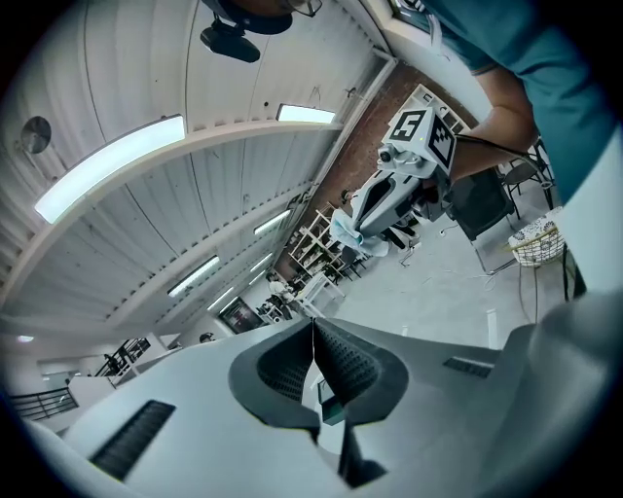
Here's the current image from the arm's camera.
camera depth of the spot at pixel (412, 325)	1.4 m.
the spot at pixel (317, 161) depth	4.1 m.
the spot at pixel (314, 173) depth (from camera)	4.4 m.
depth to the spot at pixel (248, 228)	3.6 m.
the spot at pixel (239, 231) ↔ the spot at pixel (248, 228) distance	0.3 m.
